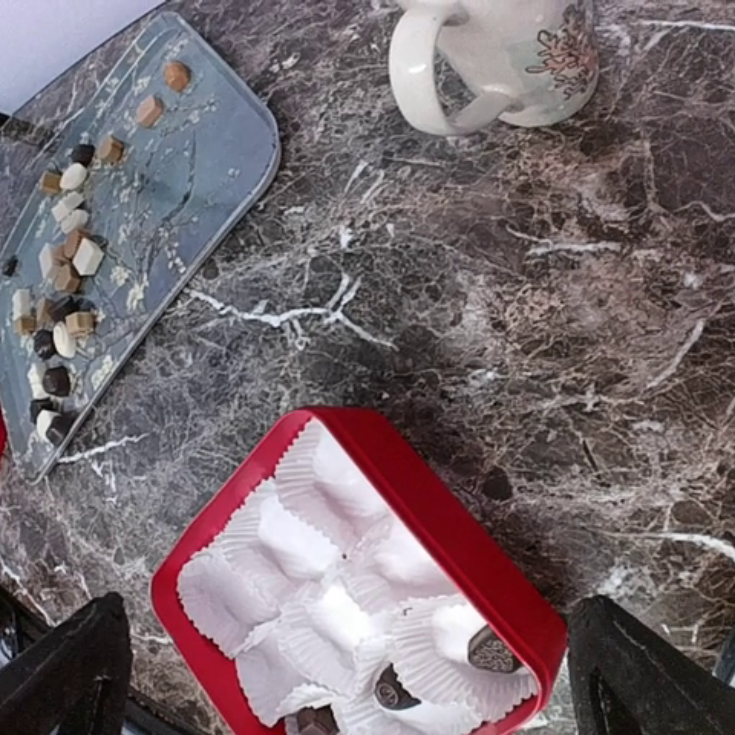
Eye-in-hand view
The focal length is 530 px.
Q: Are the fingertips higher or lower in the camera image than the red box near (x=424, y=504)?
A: lower
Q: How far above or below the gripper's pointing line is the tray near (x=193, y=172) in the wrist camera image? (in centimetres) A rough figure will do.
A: up: 6 cm
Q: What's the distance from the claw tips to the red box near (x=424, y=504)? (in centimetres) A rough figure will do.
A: 14 cm
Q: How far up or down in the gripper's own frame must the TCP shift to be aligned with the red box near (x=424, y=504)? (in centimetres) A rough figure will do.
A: down: 7 cm
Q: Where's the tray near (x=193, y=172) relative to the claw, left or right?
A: left
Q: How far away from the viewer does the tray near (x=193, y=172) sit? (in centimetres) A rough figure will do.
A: 39 cm
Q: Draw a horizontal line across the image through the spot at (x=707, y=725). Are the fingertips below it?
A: no
